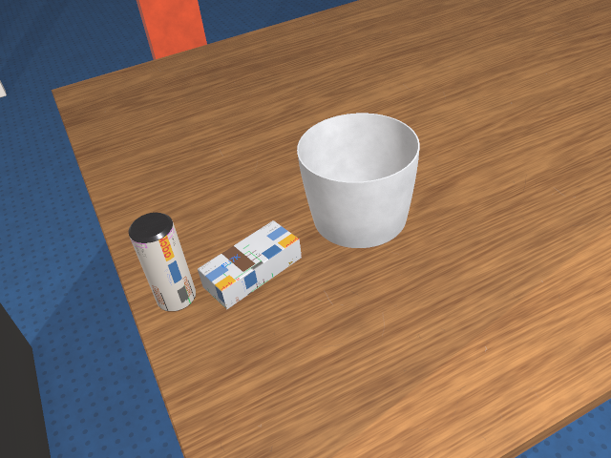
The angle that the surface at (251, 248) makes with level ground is 0°.
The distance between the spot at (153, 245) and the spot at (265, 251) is 160 mm.
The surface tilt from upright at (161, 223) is 89°.
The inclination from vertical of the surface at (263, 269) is 1°.
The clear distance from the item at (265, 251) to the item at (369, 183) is 44 mm.
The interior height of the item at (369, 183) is 121 mm.
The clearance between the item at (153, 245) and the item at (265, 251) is 11 mm.
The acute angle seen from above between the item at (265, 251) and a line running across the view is 42°.
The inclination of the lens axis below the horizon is 42°.
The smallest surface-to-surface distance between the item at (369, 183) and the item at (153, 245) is 185 mm.
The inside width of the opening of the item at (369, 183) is 161 mm.
